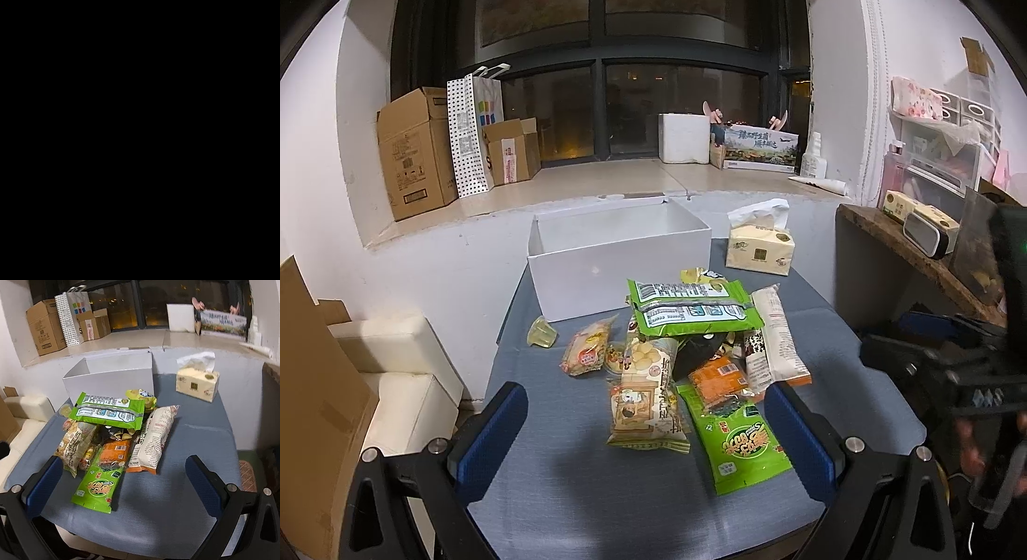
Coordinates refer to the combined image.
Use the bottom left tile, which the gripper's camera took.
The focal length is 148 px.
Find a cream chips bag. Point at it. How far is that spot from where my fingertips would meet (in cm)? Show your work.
Where the fingertips would meet: pixel (123, 455), depth ≈ 12.9 cm
Cream chips bag: pixel (75, 443), depth ≈ 28.9 cm
Ahead = object depth - fingertip depth = 28.9 - 12.9 = 16.0 cm
Right of the fingertips ≈ -9.8 cm
Down from the fingertips ≈ 2.2 cm
Total distance = √(ahead² + right² + down²) = √(16.0² + (-9.8)² + 2.2²) = 18.9 cm
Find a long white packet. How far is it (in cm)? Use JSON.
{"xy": [154, 438], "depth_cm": 26.8}
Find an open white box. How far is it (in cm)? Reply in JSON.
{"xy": [111, 383], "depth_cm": 42.7}
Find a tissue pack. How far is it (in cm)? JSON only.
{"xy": [197, 385], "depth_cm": 40.5}
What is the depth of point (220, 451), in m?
0.28
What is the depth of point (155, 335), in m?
0.72
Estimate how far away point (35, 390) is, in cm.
91.5
